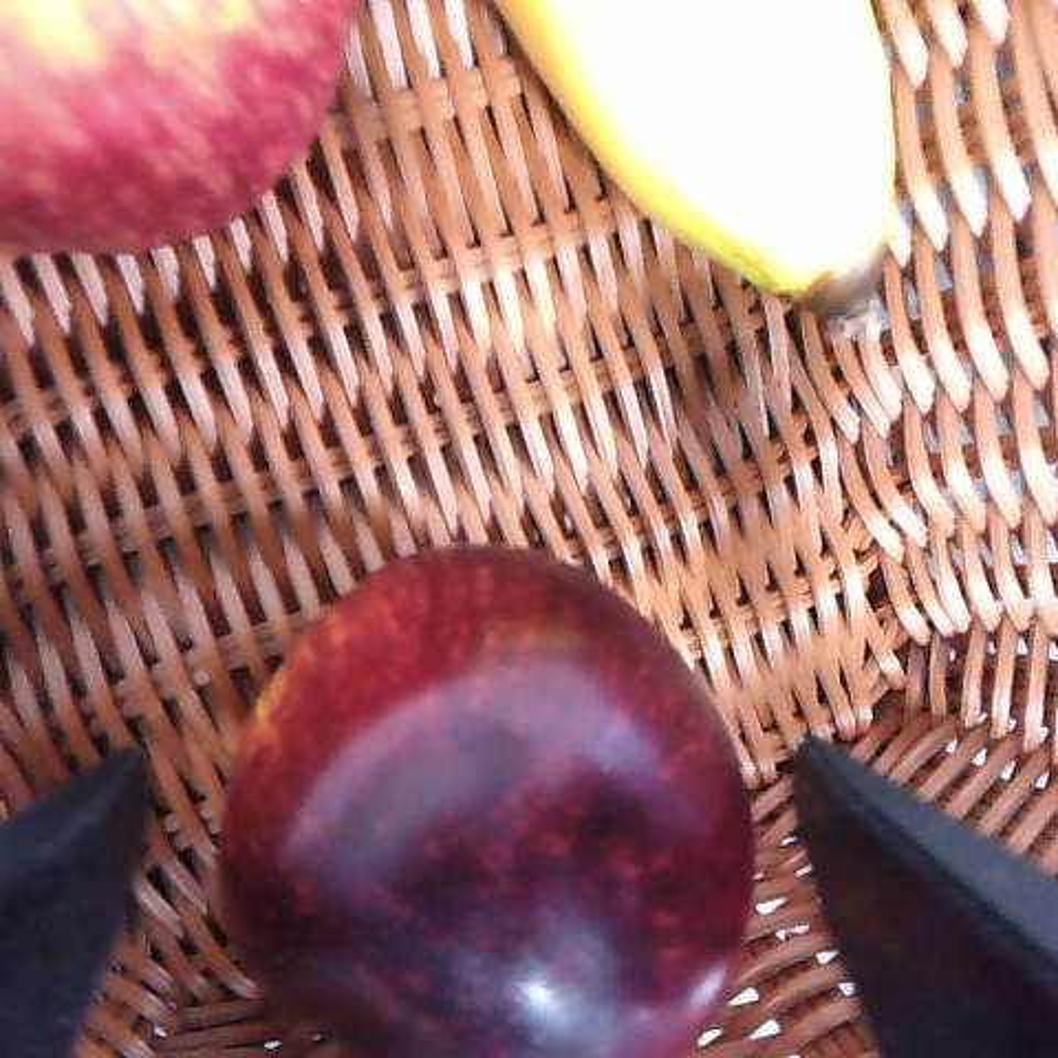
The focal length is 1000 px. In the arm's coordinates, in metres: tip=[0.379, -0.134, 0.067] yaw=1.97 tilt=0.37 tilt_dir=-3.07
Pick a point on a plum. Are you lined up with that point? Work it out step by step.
Plum: pixel (490, 805)
Where the gripper would land: (483, 770)
Gap right in the picture ≈ -0.003 m
Gap up in the picture ≈ 0.003 m
Picture right, in the arm's axes = (cos(yaw), sin(yaw)) = (cos(1.97), sin(1.97)) = (-0.389, 0.921)
Picture up, in the arm's axes = (-sin(yaw), cos(yaw)) = (-0.921, -0.389)
Move = gap right × picture right + gap up × picture up = -0.003 × (-0.389, 0.921) + 0.003 × (-0.921, -0.389) = (-0.002, -0.004) m
New position = tip + move = (0.379, -0.134) + (-0.002, -0.004) = (0.377, -0.138) m
Distance to move = √((-0.002)² + (-0.004)²) = 0.004 m
Lined up (within 0.02 m)? 0.004 < 0.02, so yes
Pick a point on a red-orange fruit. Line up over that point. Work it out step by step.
Red-orange fruit: pixel (27, 111)
Where the gripper would land: (483, 770)
Gap right in the picture ≈ -0.043 m
Gap up in the picture ≈ 0.066 m
Picture right, in the arm's axes = (cos(yaw), sin(yaw)) = (cos(1.97), sin(1.97)) = (-0.389, 0.921)
Picture up, in the arm's axes = (-sin(yaw), cos(yaw)) = (-0.921, -0.389)
Move = gap right × picture right + gap up × picture up = -0.043 × (-0.389, 0.921) + 0.066 × (-0.921, -0.389) = (-0.044, -0.065) m
New position = tip + move = (0.379, -0.134) + (-0.044, -0.065) = (0.335, -0.199) m
Distance to move = √((-0.044)² + (-0.065)²) = 0.078 m
Already lined up (within 0.02 m)? 0.078 ≥ 0.02, so no
